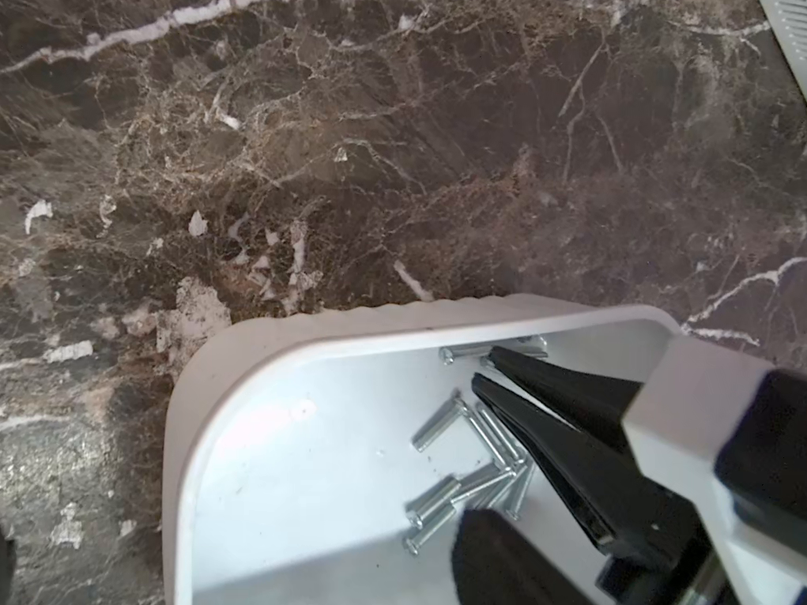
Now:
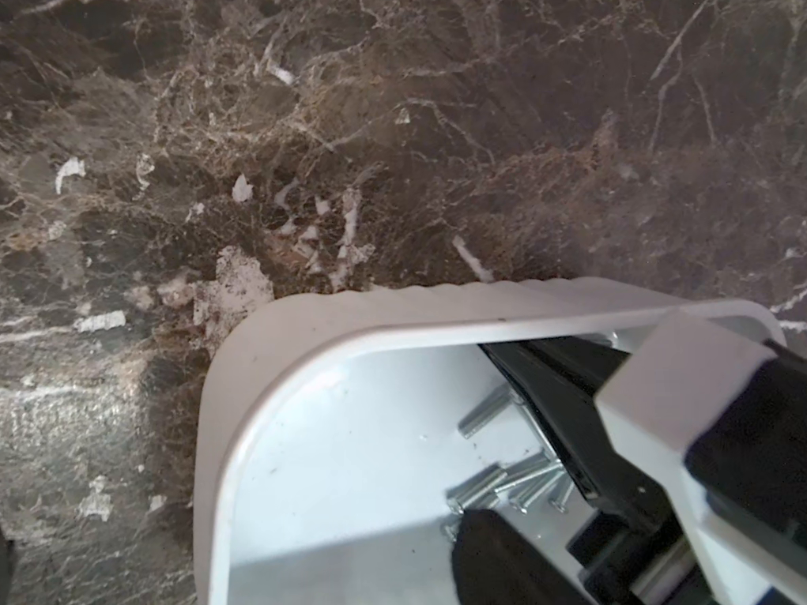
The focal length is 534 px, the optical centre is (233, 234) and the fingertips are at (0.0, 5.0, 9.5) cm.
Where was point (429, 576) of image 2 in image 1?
[394, 590]
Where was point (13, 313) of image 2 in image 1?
out of view
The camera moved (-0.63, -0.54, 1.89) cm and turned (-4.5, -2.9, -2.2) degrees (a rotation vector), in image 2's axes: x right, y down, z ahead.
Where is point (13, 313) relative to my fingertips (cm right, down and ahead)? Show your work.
Match in image 1: out of view, so can't triangulate
Estimated depth ≈ 18.0 cm
Right of the camera ≈ -7.4 cm
Down from the camera ≈ 2.5 cm
Offset = (right, down, depth) − fingertips = (-7.4, 2.5, 18.0) − (0.0, 5.0, 9.5) = (-7.4, -2.5, 8.5) cm
Between the fingers? no
